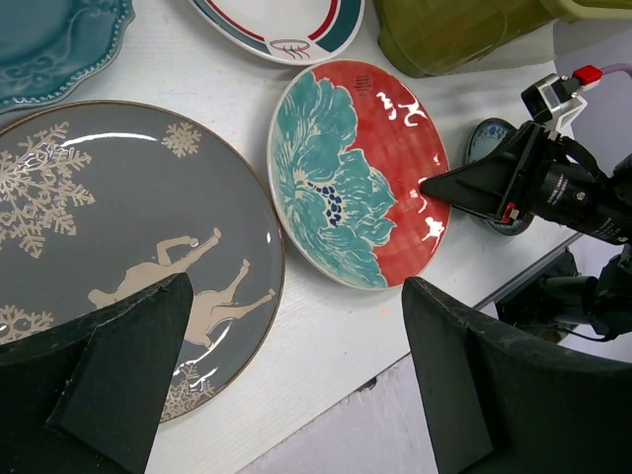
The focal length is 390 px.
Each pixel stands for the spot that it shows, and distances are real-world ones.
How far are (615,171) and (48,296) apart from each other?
0.465 metres

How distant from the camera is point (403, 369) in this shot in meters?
0.395

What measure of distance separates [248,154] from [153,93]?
84 millimetres

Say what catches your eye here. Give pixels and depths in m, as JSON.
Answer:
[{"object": "red-and-teal plate", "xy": [355, 173], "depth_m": 0.371}, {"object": "deer plate", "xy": [119, 248], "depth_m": 0.263}]

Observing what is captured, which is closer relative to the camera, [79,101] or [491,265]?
[79,101]

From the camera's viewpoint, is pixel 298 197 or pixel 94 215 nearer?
pixel 94 215

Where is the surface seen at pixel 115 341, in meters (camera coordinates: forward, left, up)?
(0.094, 0.047, -0.025)

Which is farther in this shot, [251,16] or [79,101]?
[251,16]

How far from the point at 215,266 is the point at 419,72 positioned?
1.005 ft

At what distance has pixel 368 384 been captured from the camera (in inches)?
14.72

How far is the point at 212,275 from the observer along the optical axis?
29.3cm

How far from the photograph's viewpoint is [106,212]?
0.260m

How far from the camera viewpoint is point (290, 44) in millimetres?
343

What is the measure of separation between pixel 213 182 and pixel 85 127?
3.56 inches

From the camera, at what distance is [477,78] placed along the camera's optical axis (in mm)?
504

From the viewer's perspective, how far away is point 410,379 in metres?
0.399

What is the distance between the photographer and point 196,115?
30.5 centimetres

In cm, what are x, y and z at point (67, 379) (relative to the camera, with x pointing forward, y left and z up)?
(7.6, 4.8, -2.8)
